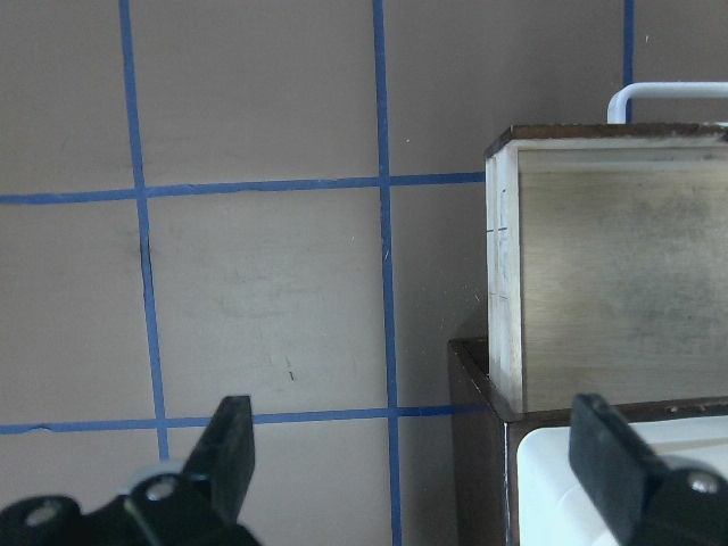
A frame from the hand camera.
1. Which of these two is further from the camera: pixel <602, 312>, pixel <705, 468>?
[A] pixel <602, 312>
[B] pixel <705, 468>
A
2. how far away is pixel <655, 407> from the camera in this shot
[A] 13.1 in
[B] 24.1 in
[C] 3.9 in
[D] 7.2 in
A
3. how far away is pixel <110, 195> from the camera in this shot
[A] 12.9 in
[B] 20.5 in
B
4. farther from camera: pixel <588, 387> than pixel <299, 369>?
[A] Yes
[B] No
B
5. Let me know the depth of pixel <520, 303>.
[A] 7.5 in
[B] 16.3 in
B
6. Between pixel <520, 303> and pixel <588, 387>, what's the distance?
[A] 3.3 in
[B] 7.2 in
A
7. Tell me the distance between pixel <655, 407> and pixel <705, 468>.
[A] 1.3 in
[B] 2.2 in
B
